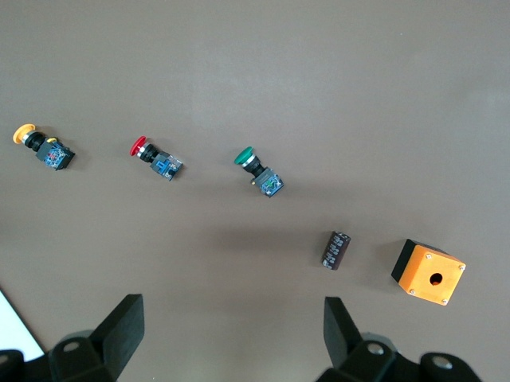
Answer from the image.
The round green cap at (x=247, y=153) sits 35.2 centimeters from the gripper's fingertips.
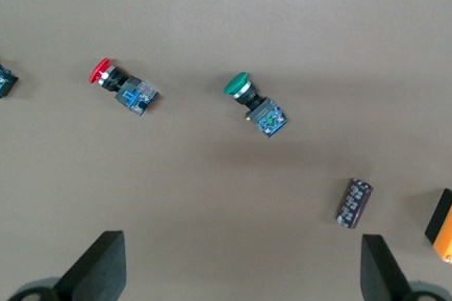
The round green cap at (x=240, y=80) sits 35.2 centimeters from the gripper's fingertips.
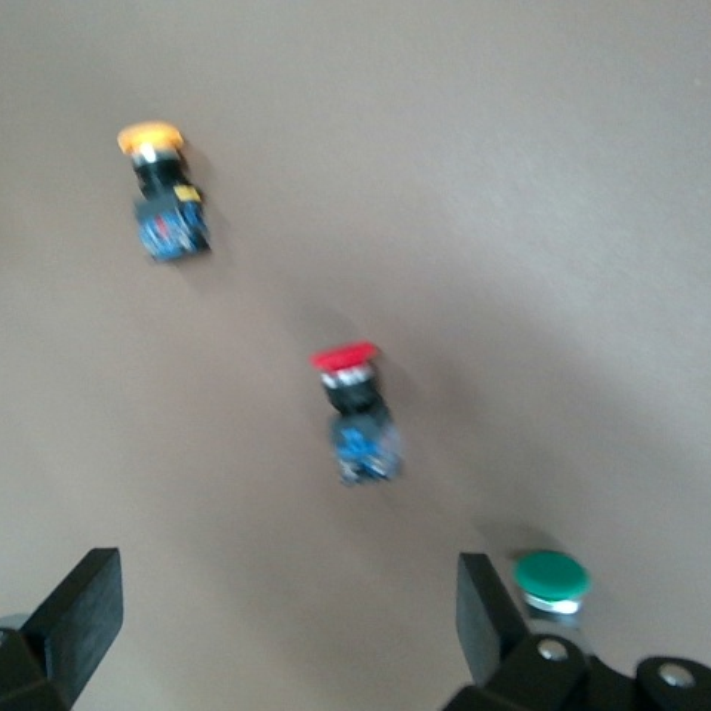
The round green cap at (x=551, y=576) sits 21.0 centimeters from the gripper's fingertips.
